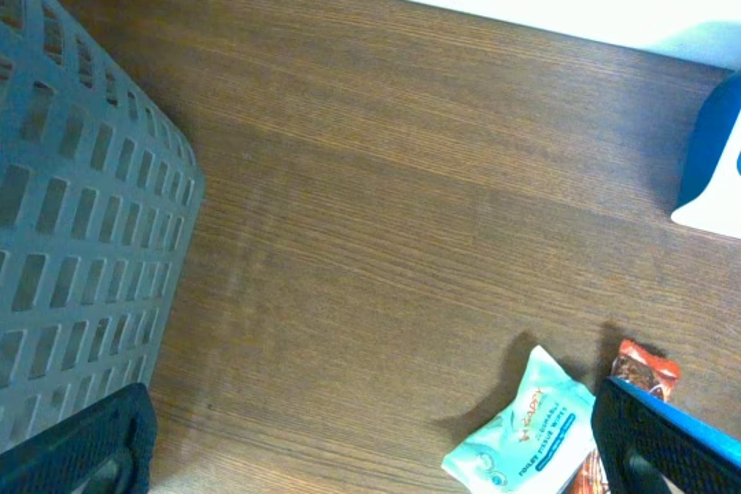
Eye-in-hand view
- Align with the green-white packet @ x=523, y=453: left or right?
- right
- From the fingertips, how far forward (along the gripper axis) is the green-white packet @ x=523, y=453?
- 166 mm
- Per the end effector's camera, does it need to go up or down to point at the green-white packet @ x=523, y=453?
- down
